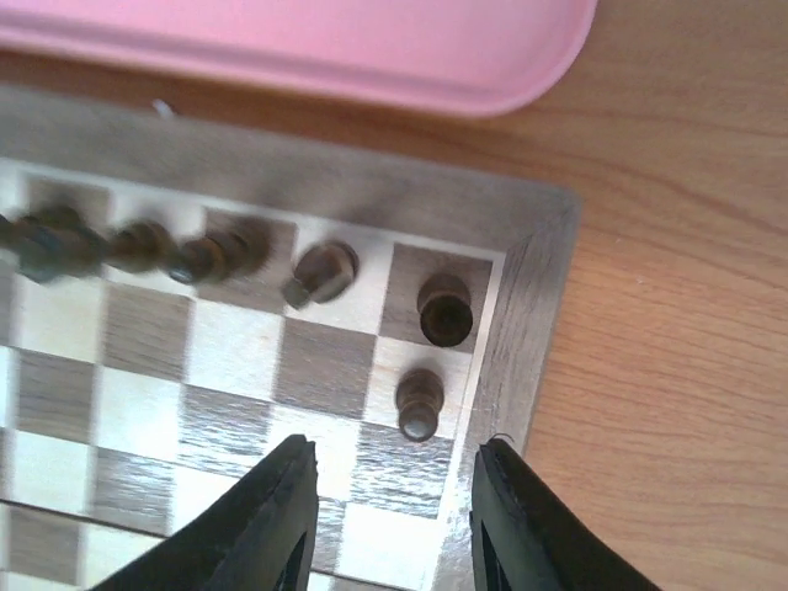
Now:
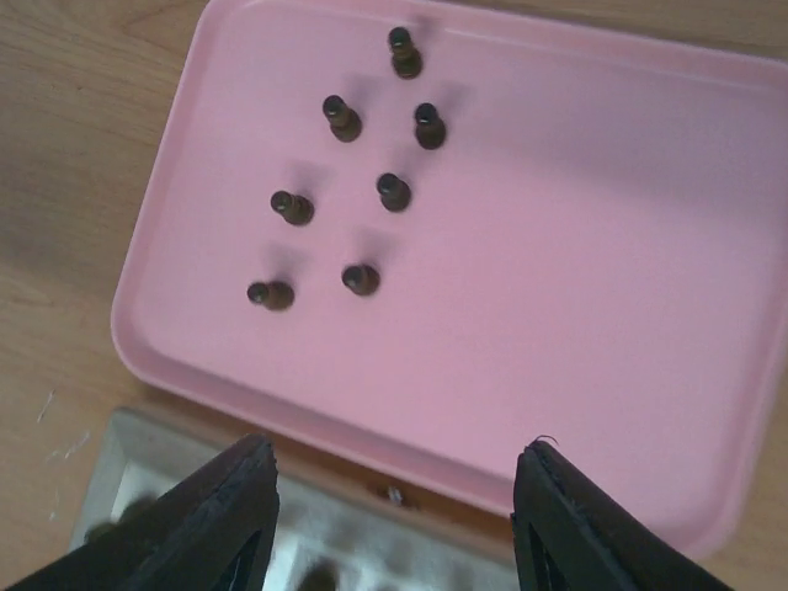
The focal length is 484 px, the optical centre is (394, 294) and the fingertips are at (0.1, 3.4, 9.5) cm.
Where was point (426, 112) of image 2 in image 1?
out of view
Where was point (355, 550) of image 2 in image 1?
[102, 165]
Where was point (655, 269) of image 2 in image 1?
out of view
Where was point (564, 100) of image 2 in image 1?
out of view
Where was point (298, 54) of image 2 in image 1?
out of view
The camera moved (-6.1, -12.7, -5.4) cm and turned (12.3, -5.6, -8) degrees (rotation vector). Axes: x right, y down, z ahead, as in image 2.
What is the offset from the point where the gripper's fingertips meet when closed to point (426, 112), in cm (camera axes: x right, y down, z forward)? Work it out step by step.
Match in image 1: out of view, so can't triangulate
Depth by eye ≈ 21.3 cm
Right of the camera = (x − centre x) × depth / focal length = (426 − 394) × 21.3 / 484 = 1.4 cm
Down from the camera = (y − centre y) × depth / focal length = (112 − 294) × 21.3 / 484 = -8.0 cm
Offset = (right, down, depth) − fingertips = (1.4, -8.0, 21.3) − (0.1, 3.4, 9.5) = (1.3, -11.4, 11.8) cm
Would the fingertips close on that exact spot? no
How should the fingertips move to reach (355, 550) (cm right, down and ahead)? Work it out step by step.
Match in image 1: (102, 165)
Lens distortion: small
With the camera's turn undone = (102, 165) rotated by (-12.3, 5.6, 8) degrees = (185, 243)
Parallax in y = 243 − 550 = -307 px
Pixels from centre = 243 − 294 = -51 px
Depth = (focal length × move down − pixels from centre × move ahead) / parallax = (484 × (-12.7) − (-51) × (-5.4)) / (-307) = (-6146.8 − 275.4) / (-307) = -6422.2 / (-307) = 20.9 cm
Right of the camera = (x − centre x) × depth / focal length = (355 − 394) × 20.9 / 484 = -1.7 cm
Down from the camera = (y − centre y) × depth / focal length = (550 − 294) × 20.9 / 484 = 11.1 cm
Offset = (right, down, depth) − fingertips = (-1.7, 11.1, 20.9) − (0.1, 3.4, 9.5) = (-1.8, 7.7, 11.4) cm
Would the fingertips close on that exact spot? no
